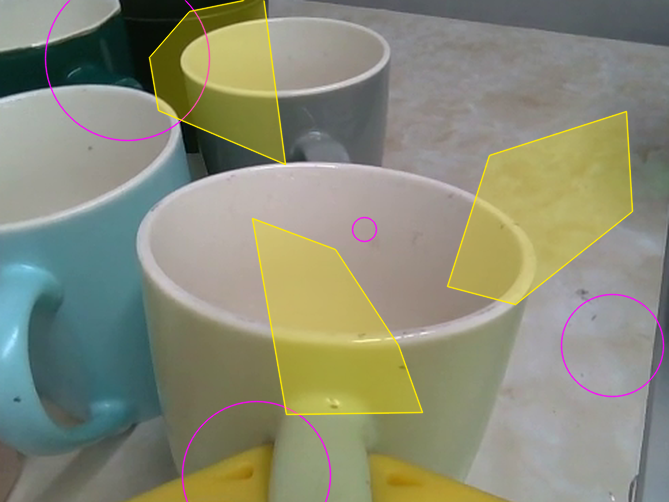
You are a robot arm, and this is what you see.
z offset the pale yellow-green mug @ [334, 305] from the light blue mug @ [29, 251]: 3 cm
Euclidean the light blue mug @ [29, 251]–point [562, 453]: 18 cm
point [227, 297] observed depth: 14 cm
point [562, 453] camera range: 19 cm
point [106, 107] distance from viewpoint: 18 cm
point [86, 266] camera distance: 13 cm
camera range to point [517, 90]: 42 cm
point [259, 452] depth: 9 cm
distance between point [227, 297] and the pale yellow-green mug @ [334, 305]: 3 cm
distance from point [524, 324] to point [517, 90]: 25 cm
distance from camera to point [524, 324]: 23 cm
